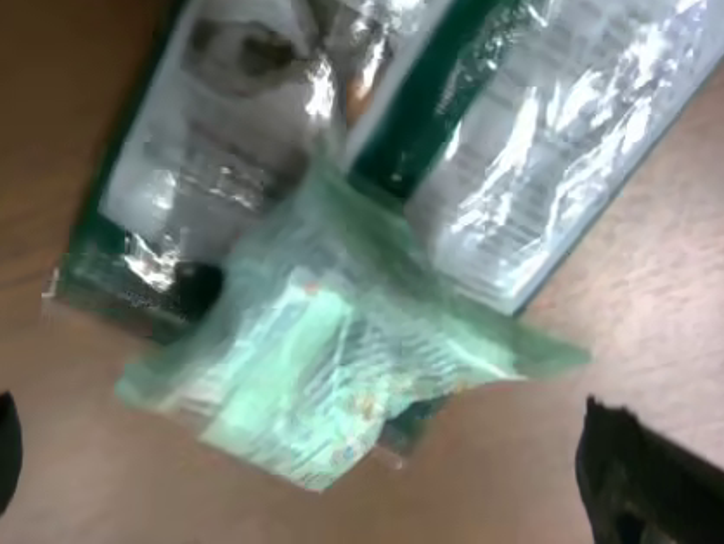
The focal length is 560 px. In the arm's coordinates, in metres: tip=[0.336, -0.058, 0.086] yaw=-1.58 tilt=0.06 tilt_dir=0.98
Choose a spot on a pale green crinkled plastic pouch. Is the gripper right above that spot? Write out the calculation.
Pale green crinkled plastic pouch: pixel (326, 352)
Going straight down, the gripper lands at: (301, 225)
Gap right in the picture ≈ 0.008 m
Gap up in the picture ≈ -0.016 m
Picture right, in the arm's axes = (cos(yaw), sin(yaw)) = (cos(-1.58), sin(-1.58)) = (-0.009, -1.000)
Picture up, in the arm's axes = (-sin(yaw), cos(yaw)) = (1.000, -0.009)
Move = gap right · picture right + gap up · picture up = 0.008 · (-0.009, -1.000) + (-0.016) · (1.000, -0.009) = (-0.016, -0.008) m
New position = tip + move = (0.336, -0.058) + (-0.016, -0.008) = (0.320, -0.066) m
Length of the move = √((-0.016)² + (-0.008)²) = 0.018 m
Lined up (within 0.02 m)? 0.018 < 0.02, so yes
